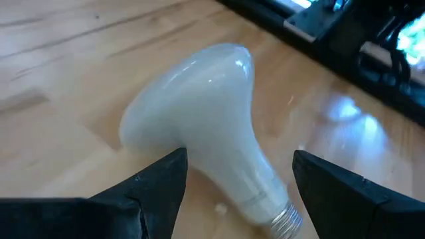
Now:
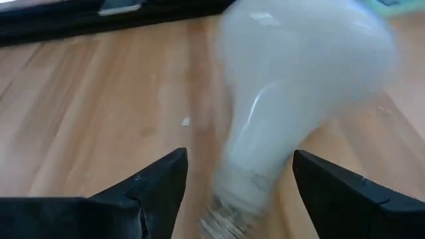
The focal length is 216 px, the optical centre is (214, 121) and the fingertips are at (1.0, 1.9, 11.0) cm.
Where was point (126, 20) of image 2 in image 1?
[293, 39]
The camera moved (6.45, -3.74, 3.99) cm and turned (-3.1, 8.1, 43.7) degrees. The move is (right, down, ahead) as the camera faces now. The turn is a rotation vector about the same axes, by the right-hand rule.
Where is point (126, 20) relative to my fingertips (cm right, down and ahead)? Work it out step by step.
In image 1: (293, 39)
Lens distortion: small
Corrected for the turn = (293, 39) rotated by (3.1, -8.1, -43.7) degrees = (182, 7)
Disparity in x = 182 - 126 = 56 px
Pixels from centre = 182 - 214 = -32 px
Depth = (focal length * move right - pixels from centre * move ahead) / disparity = (216 * 6.45 - (-32) * 3.99) / 56 = (1393.2 - (-127.68)) / 56 = 1520.88 / 56 = 27.2 cm
Right of the camera ≈ -11.2 cm
Down from the camera ≈ -12.9 cm
Offset = (right, down, depth) - fingertips = (-11.2, -12.9, 27.2) - (1.0, 1.9, 11.0) = (-12.2, -14.8, 16.2) cm
Would the fingertips close on that exact spot? no
